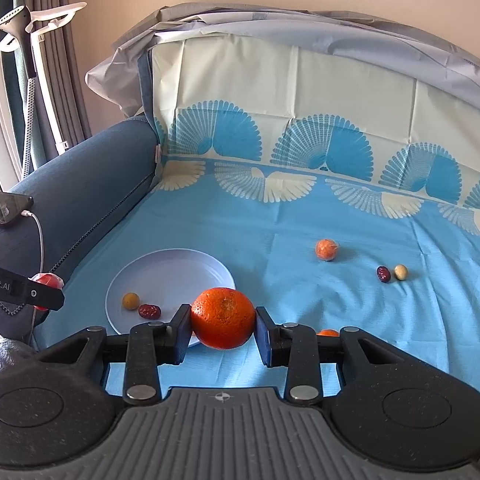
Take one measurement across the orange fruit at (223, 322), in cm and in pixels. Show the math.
Real size ≈ 2.9 cm
Endpoints: (223, 287), (223, 349)
Size in the image = 349 - 287 = 62 px
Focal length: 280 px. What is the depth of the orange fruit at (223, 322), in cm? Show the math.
Depth = focal length * real size / size in the image = 280 * 2.9 / 62 = 13.1 cm
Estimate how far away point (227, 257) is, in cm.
48.4
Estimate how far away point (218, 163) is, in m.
0.718
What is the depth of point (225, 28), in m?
0.512
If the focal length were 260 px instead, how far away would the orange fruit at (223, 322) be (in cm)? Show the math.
Depth = focal length * real size / size in the image = 260 * 2.9 / 62 = 12.2 cm
